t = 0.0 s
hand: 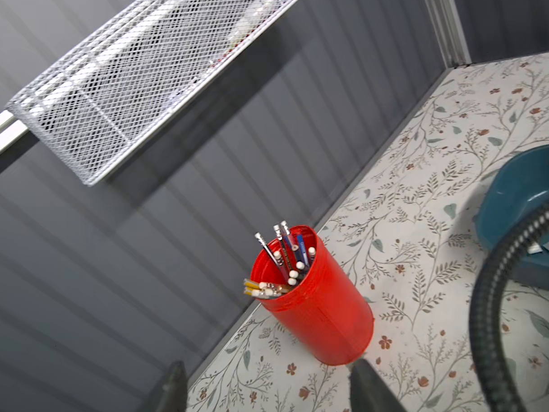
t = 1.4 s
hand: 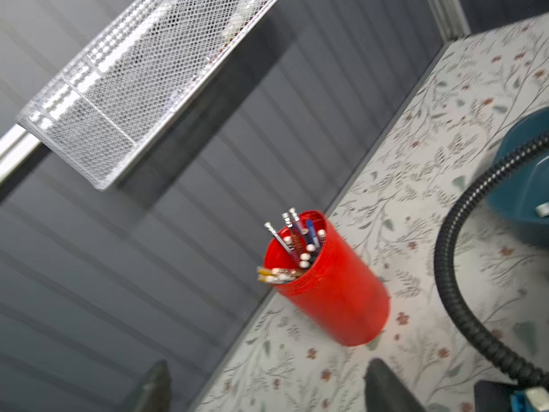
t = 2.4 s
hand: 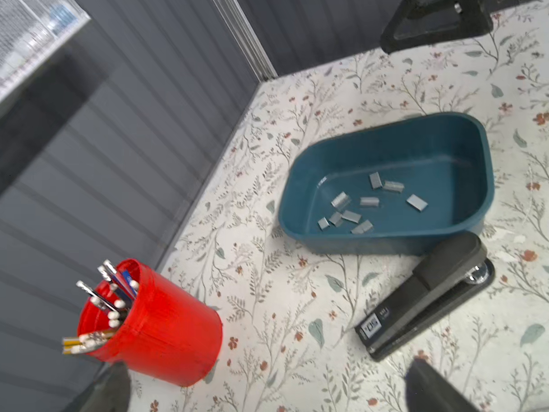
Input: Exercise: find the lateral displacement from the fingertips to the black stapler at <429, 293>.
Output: right 6.1 inches
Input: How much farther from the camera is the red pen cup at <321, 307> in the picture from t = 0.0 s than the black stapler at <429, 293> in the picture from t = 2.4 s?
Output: 2.7 inches
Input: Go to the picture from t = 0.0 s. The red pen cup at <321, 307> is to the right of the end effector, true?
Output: yes
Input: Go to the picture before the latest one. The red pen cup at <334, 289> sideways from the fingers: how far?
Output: right 3.3 inches
